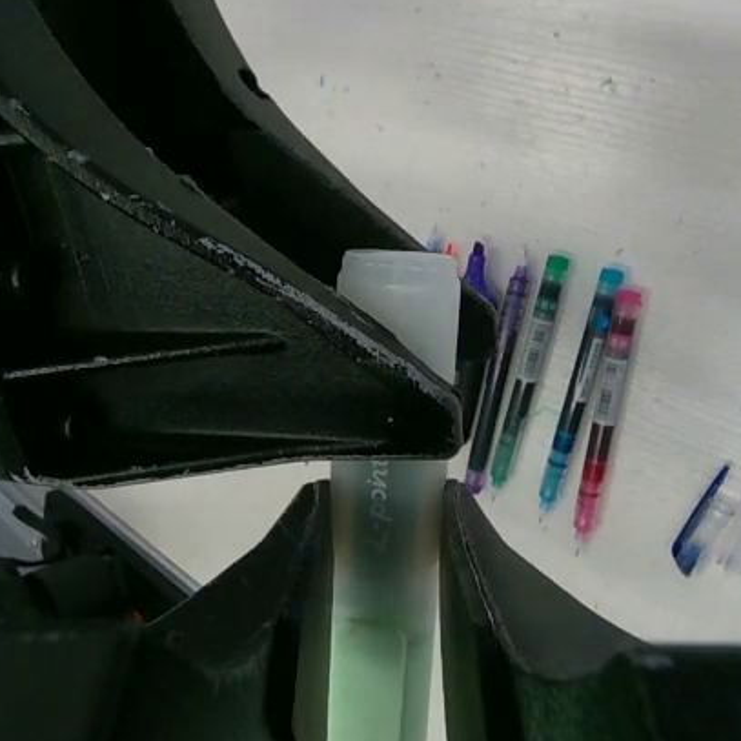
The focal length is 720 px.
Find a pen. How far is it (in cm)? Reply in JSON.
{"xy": [610, 275], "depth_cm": 30.5}
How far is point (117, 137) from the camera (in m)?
0.118
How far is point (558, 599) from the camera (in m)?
0.087
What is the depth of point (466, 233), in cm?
34.7
